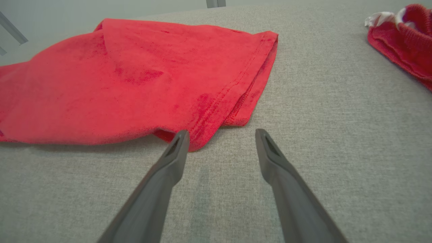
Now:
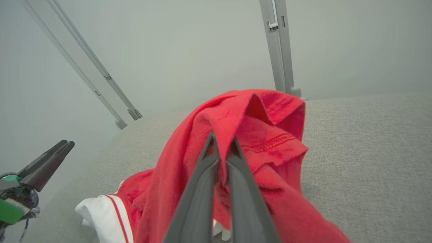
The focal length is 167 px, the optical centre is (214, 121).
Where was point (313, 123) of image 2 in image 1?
[237, 12]
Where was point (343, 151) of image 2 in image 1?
[261, 26]
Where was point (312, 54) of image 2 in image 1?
out of view
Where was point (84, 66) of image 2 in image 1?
out of view
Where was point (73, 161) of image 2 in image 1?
out of view
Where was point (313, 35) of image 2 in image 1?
out of view
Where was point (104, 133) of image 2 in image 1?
out of view
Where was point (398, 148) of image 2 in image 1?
[306, 21]
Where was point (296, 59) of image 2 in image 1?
out of view
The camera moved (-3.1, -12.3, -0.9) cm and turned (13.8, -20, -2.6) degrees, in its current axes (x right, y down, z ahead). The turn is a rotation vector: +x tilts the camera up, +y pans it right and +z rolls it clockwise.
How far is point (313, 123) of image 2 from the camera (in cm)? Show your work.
Same point in image 1: (237, 12)
Lens distortion: small
Corrected for the turn = (237, 12) rotated by (-13.8, 20, 2.6) degrees = (300, 56)
Disparity in y = 56 - 123 = -67 px
Pixels from centre = 56 - 121 = -65 px
Depth = (focal length × move down - pixels from centre × move ahead) / disparity = (167 × (-12.3) - (-65) × (-0.9)) / (-67) = (-2054.1 - 58.5) / (-67) = -2112.6 / (-67) = 31.5 cm
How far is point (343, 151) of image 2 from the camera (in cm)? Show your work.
Same point in image 1: (261, 26)
Lens distortion: small
Corrected for the turn = (261, 26) rotated by (-13.8, 20, 2.6) degrees = (328, 66)
Disparity in y = 66 - 151 = -85 px
Pixels from centre = 66 - 121 = -55 px
Depth = (focal length × move down - pixels from centre × move ahead) / disparity = (167 × (-12.3) - (-55) × (-0.9)) / (-85) = (-2054.1 - 49.5) / (-85) = -2103.6 / (-85) = 24.7 cm
